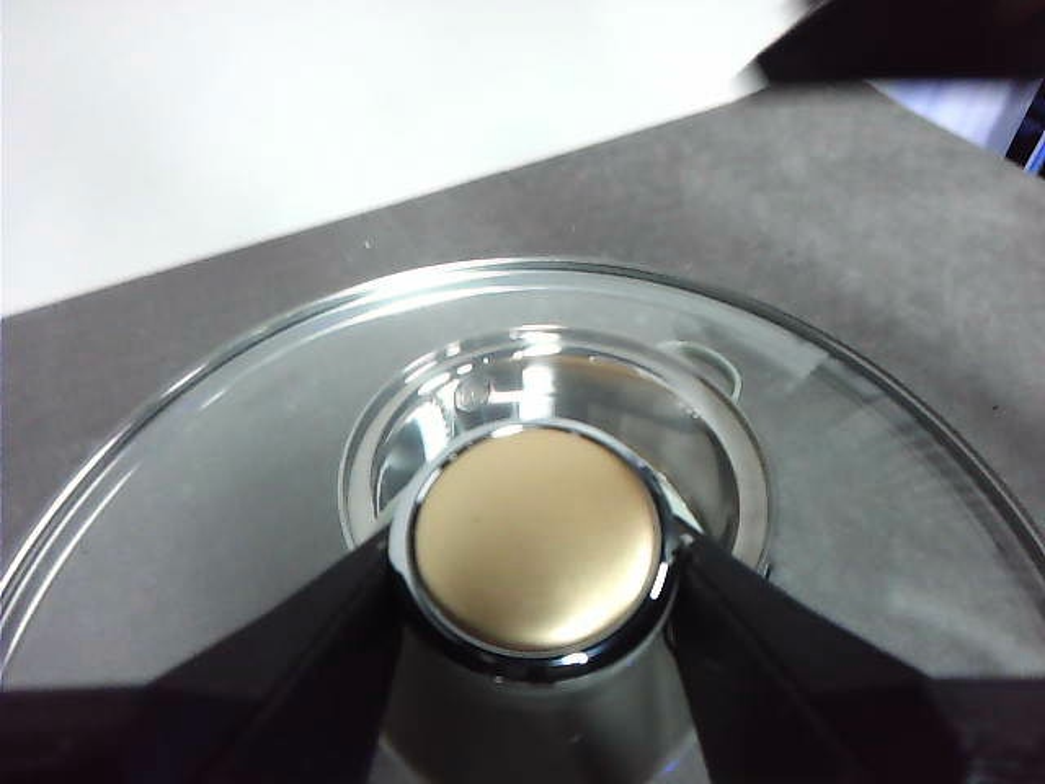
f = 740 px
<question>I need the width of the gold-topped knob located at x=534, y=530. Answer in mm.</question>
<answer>34 millimeters</answer>
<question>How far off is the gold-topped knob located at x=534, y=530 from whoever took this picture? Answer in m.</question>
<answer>0.104 meters</answer>
